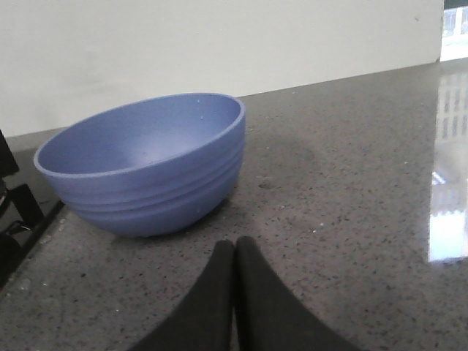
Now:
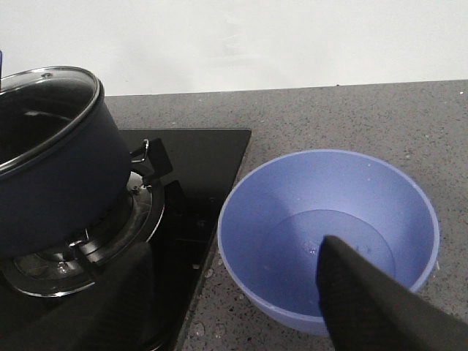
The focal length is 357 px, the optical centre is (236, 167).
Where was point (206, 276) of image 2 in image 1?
[42, 242]
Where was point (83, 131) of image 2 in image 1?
out of view
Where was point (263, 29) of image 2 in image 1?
[120, 56]
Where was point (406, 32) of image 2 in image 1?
[242, 50]
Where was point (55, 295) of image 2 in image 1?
out of view
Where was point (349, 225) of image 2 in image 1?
hidden
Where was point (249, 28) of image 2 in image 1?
[107, 56]
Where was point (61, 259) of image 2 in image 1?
out of view
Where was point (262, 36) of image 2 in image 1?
[120, 63]
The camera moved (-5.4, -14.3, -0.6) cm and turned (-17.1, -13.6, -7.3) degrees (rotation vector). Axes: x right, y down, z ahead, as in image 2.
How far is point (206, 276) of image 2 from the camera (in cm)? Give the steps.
In image 1: (42, 242)
Lens distortion: small
Without the rotation = (42, 242) rotated by (17.1, 13.6, 7.3) degrees = (142, 115)
Disparity in y = 115 − 276 = -161 px
Pixels from centre = 115 − 167 = -52 px
Depth = (focal length × move down − pixels from centre × move ahead) ÷ disparity = (357 × (-14.3) − (-52) × (-0.6)) ÷ (-161) = (-5105.1 − 31.2) ÷ (-161) = -5136.3 ÷ (-161) = 31.9 cm
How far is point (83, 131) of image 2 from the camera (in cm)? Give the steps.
In image 1: out of view, so can't triangulate
Estimated depth ≈ 26.9 cm
